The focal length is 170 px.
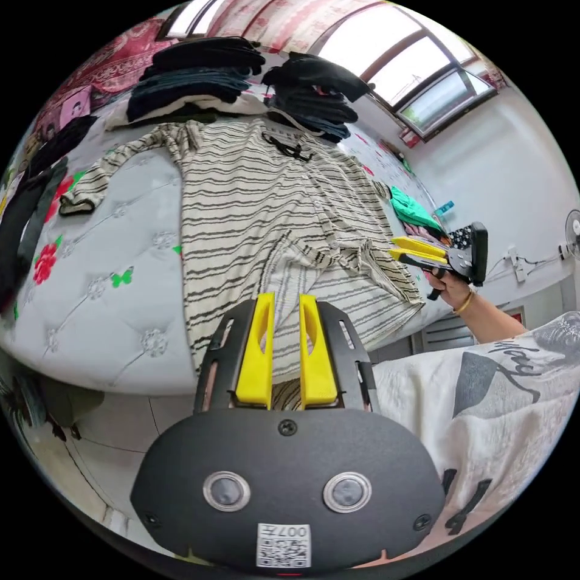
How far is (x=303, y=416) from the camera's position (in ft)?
0.157

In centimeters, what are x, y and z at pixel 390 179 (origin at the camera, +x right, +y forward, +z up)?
(62.2, 83.7, 69.3)

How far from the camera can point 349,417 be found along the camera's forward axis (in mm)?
47

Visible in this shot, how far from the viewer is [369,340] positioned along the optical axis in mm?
323

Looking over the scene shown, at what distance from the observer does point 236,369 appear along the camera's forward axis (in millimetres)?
69

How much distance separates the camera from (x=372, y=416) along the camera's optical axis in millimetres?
47

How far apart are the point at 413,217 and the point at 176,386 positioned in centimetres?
90.2

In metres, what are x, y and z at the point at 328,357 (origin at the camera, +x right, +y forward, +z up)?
(0.019, 0.077, -0.032)

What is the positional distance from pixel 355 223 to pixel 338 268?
18.3 cm

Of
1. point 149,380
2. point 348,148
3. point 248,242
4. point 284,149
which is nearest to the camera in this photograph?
point 149,380

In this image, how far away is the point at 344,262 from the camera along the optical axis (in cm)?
34.3

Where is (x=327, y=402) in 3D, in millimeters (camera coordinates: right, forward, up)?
(15, 60, -46)

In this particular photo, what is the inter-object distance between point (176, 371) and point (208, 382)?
16.7cm

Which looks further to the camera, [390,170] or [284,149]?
[390,170]

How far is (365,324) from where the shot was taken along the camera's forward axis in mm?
322

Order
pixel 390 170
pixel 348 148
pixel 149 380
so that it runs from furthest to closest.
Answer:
pixel 390 170 > pixel 348 148 > pixel 149 380

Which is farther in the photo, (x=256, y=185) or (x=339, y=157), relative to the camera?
(x=339, y=157)

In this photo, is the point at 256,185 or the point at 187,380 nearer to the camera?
the point at 187,380

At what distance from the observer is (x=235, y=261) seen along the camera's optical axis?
9.88 inches

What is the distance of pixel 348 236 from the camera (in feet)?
1.233

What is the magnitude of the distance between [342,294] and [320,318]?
9.01 inches

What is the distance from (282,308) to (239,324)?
0.531 ft
